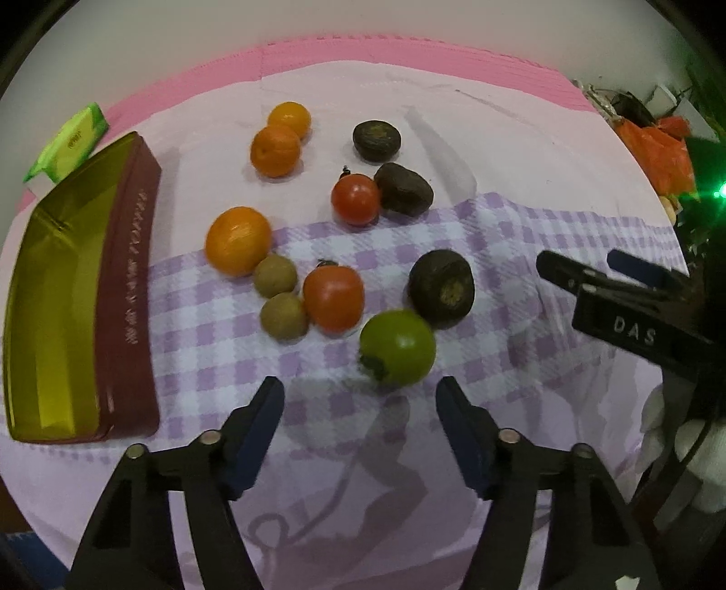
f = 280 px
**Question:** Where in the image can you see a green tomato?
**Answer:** (398,347)

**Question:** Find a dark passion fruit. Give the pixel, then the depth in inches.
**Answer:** (441,288), 5.3 inches

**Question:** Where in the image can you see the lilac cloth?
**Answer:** (495,234)

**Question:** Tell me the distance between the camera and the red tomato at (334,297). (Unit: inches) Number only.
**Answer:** 5.1

